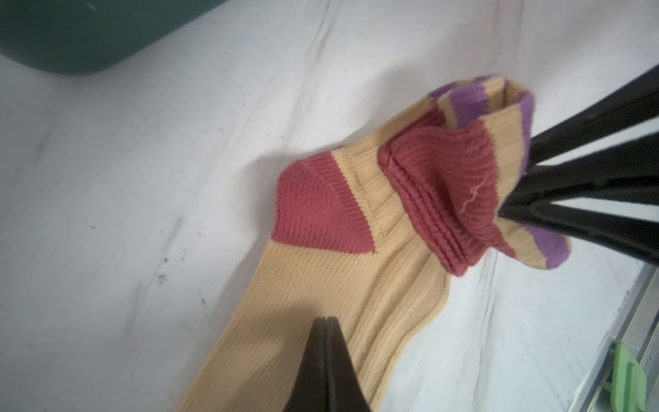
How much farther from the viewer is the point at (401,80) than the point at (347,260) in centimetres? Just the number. 2.3
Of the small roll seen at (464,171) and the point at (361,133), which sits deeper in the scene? point at (361,133)
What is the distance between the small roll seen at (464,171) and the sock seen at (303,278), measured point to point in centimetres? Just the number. 7.6
